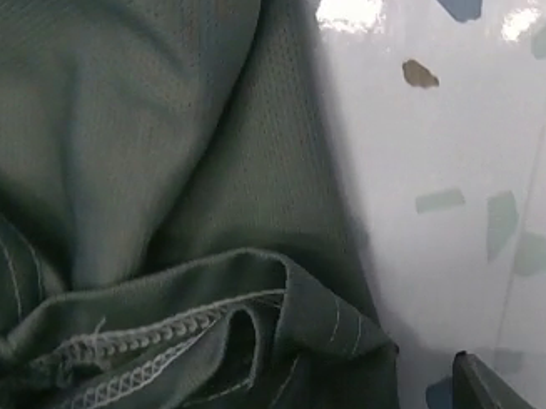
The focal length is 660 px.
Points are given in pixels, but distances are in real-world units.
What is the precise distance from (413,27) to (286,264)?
0.055 metres

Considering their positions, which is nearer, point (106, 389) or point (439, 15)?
point (439, 15)

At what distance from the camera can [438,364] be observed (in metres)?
0.145

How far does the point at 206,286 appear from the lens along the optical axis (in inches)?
5.86

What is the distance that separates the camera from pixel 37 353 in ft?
0.514

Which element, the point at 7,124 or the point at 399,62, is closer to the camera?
the point at 399,62

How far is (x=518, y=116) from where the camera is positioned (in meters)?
0.130

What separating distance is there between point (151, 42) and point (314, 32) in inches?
1.32

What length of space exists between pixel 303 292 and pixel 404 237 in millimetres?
27

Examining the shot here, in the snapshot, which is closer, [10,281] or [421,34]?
[421,34]

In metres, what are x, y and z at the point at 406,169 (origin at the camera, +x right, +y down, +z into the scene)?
(0.029, -0.008, 0.141)

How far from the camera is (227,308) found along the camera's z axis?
147 mm

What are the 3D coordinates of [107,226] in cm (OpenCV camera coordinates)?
(-3.5, 0.5, 15.0)

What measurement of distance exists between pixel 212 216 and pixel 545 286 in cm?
7.5

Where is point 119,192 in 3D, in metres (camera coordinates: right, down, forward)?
(-0.032, -0.002, 0.148)

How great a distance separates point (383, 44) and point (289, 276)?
0.169ft

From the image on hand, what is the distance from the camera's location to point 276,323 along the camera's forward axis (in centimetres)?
14.4

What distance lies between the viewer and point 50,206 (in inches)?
6.38

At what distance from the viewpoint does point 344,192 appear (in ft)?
0.482

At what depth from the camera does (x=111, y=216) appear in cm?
14.9
